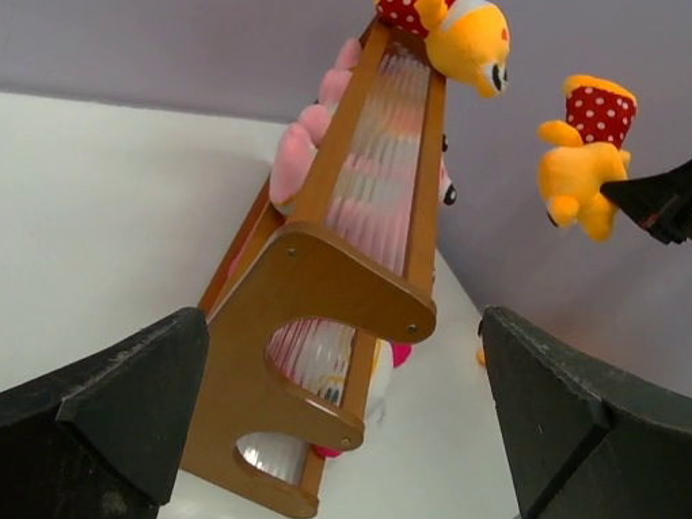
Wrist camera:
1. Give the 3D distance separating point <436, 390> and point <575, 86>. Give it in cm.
43.8 cm
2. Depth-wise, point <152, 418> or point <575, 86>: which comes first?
point <152, 418>
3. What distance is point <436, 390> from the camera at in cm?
73.2 cm
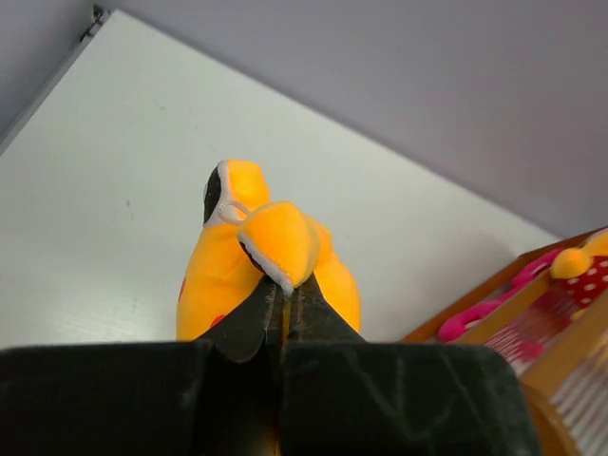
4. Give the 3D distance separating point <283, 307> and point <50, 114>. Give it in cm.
52.4 cm
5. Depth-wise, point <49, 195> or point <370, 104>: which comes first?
point <49, 195>
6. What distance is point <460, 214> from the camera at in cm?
71.0 cm
